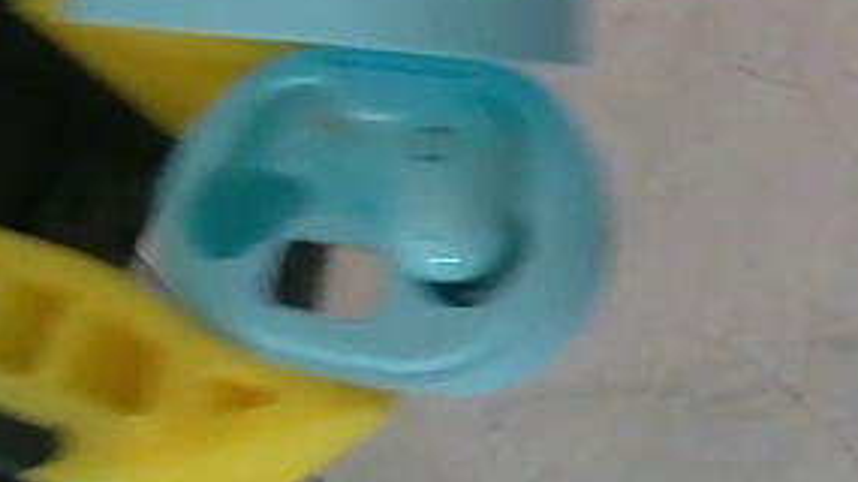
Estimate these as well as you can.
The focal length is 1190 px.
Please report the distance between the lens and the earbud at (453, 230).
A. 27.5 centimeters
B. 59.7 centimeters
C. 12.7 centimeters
C
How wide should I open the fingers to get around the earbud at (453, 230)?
1.3 centimeters.
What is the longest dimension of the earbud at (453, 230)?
1.8 centimeters.
